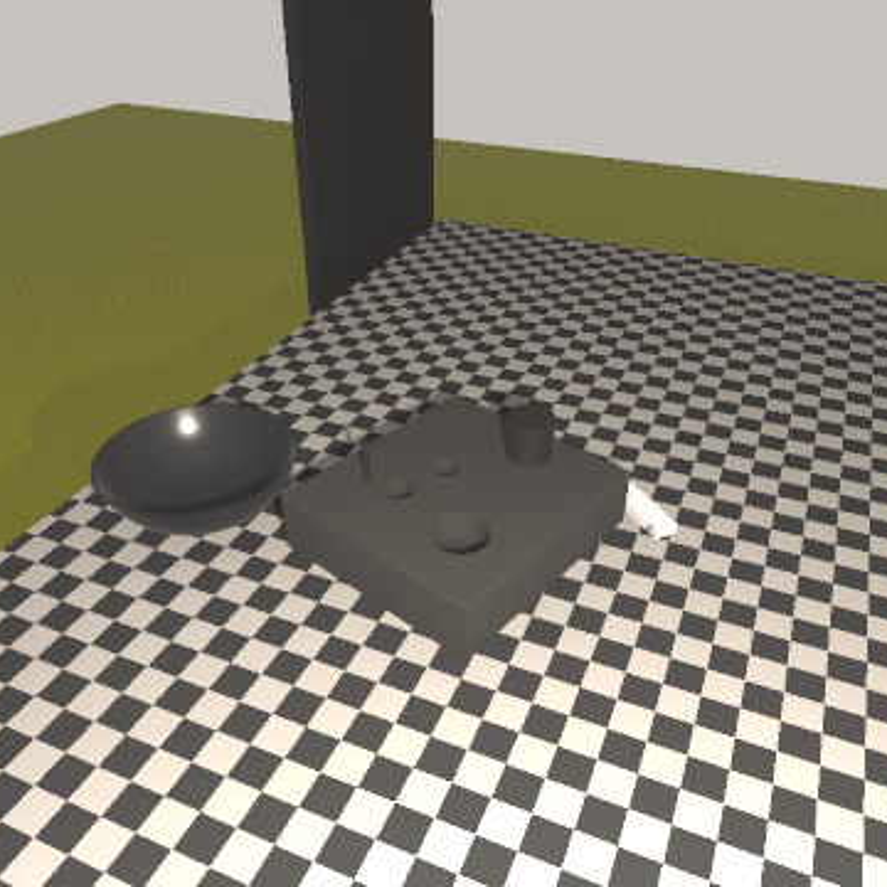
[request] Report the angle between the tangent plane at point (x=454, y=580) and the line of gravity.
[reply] 89 deg
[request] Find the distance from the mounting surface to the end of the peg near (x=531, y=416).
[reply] 4 cm
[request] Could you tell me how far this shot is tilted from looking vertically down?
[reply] 57 deg
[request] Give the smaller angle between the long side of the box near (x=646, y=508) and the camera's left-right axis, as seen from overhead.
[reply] 66 deg
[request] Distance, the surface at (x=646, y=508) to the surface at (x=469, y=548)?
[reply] 16 cm
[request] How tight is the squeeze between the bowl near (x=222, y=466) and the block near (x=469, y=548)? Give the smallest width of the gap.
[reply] 1 cm
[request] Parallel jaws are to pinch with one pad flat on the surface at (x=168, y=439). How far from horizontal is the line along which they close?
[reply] 34 deg
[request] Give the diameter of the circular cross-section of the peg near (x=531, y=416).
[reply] 4 cm
